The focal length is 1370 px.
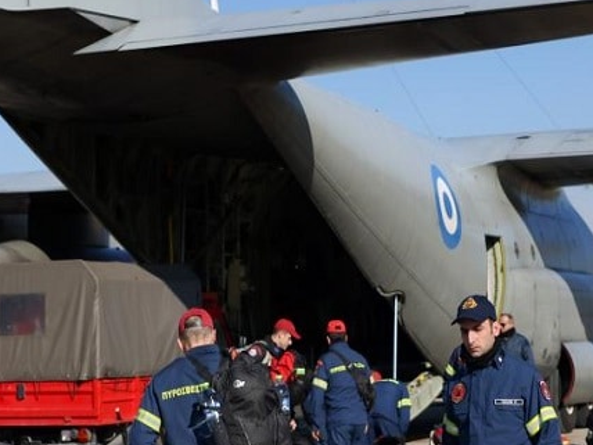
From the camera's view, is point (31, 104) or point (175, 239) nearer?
point (31, 104)

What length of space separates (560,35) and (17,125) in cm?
557

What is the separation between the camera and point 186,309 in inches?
576

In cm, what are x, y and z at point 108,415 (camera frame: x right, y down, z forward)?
(-180, 185, 1311)

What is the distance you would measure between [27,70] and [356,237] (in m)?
4.60

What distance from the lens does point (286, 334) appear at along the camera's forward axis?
12704mm

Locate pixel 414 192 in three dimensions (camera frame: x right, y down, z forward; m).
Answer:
(1.35, -0.35, 15.66)

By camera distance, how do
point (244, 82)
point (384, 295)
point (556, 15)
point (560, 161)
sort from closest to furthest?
point (556, 15) → point (244, 82) → point (384, 295) → point (560, 161)

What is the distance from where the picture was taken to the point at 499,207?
18766mm

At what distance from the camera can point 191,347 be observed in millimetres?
6466

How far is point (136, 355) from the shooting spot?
44.9 feet

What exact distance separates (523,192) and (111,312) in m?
8.36

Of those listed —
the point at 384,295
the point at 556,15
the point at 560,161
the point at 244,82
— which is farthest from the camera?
the point at 560,161

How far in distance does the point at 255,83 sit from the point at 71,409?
3561 mm

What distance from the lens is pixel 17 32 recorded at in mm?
10755

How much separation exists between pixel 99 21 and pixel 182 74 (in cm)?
130

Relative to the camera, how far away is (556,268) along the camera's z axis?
20.5m

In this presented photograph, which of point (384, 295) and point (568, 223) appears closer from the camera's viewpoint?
point (384, 295)

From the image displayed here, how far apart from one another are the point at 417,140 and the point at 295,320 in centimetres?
310

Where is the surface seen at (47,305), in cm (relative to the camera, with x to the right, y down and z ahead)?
(-244, 82, 1343)

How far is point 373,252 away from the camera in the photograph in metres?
15.1

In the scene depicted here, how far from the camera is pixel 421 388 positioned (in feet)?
53.5
